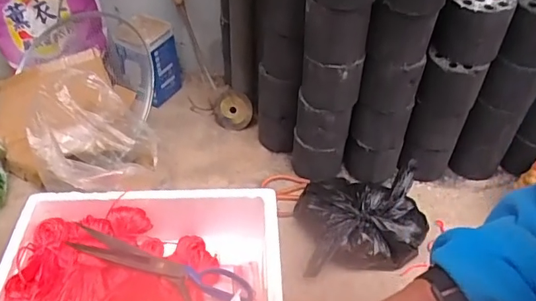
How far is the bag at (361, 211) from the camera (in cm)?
85.1
